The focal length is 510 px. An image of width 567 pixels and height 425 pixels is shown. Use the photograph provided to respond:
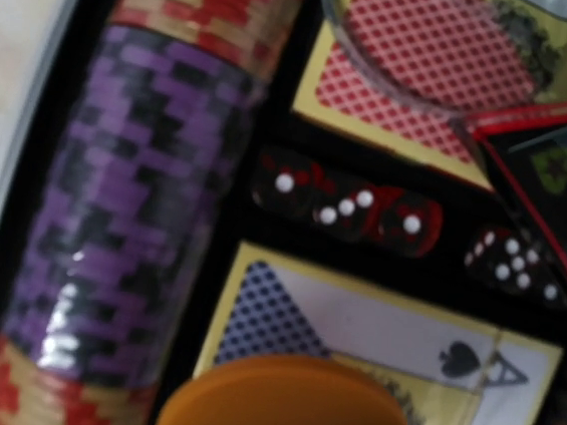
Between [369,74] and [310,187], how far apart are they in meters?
0.029

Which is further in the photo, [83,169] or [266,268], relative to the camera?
[266,268]

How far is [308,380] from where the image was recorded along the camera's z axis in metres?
0.083

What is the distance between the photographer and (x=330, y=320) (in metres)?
0.118

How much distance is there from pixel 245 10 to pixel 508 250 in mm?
87

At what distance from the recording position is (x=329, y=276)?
4.64 inches

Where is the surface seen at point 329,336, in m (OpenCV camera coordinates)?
(0.011, 0.029, 0.118)

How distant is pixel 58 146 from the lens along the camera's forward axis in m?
0.101

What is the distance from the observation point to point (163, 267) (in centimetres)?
9.9

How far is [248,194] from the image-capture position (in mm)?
119

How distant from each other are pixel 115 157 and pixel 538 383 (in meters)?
0.118

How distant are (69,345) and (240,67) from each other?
0.211 ft

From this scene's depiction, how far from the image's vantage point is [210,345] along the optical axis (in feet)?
0.380

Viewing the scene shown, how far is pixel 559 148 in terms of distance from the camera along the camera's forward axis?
116 millimetres

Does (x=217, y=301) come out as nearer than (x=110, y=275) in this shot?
No

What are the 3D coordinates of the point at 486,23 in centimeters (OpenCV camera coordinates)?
(4.8, -4.4, 11.1)
